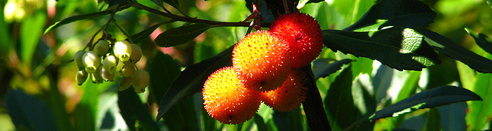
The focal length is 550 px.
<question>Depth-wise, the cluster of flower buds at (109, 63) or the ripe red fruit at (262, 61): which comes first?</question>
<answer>The ripe red fruit</answer>
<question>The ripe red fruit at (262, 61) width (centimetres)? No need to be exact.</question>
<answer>Approximately 2 centimetres</answer>
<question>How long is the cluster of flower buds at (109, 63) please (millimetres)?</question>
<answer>Approximately 29 millimetres</answer>
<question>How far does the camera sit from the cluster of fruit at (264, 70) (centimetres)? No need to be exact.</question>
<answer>Approximately 17 centimetres</answer>
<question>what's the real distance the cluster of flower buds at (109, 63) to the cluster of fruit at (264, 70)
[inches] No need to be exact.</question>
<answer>Approximately 3 inches</answer>
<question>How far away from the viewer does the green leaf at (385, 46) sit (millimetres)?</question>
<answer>Approximately 184 millimetres</answer>
